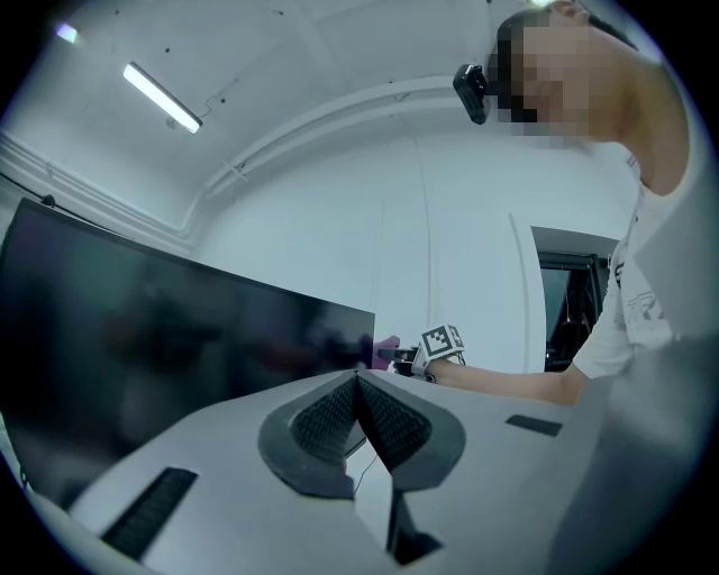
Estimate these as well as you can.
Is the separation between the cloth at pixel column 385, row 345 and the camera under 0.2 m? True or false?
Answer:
false
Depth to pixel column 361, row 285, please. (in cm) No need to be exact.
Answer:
105 cm
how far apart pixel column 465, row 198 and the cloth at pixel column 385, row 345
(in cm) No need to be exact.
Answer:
108 cm
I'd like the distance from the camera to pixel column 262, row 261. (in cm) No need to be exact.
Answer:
149 cm
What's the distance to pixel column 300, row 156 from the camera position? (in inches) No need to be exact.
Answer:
71 in
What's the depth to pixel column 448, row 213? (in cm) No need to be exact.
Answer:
94 cm
